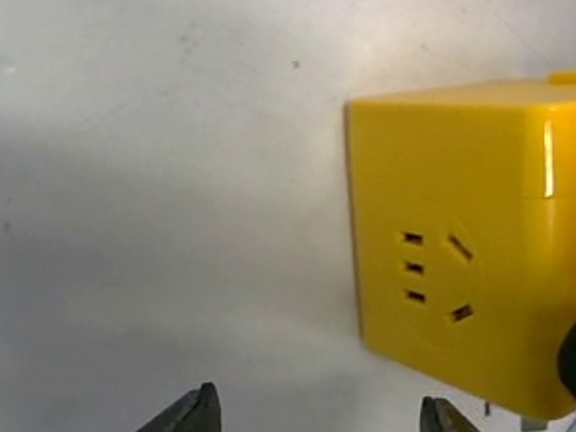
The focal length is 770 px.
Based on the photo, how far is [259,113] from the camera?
16.4 centimetres

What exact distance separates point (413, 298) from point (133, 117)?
0.067 metres

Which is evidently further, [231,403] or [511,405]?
[231,403]

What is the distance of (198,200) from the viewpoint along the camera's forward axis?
159 mm

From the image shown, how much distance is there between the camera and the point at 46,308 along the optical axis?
14.5cm

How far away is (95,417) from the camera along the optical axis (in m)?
0.153

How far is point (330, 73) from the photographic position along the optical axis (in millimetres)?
172

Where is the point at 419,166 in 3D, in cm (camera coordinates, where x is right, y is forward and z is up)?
(2.6, 15.3, 0.9)

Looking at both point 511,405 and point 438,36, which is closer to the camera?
point 511,405

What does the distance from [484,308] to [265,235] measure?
0.051m

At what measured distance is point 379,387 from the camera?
0.624 feet

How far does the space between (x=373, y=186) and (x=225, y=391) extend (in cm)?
5.5

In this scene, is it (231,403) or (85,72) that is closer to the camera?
(85,72)

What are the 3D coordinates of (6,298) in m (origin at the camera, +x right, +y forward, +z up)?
(-0.050, 0.142, -0.015)

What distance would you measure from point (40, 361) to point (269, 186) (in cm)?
5.8

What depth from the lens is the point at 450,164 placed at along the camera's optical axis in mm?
145

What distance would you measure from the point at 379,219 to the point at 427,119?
0.027m

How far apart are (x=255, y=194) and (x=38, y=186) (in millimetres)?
44

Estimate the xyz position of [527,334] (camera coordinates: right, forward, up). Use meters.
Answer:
(0.043, 0.134, -0.021)

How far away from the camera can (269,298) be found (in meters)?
0.170

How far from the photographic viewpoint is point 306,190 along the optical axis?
17.2cm
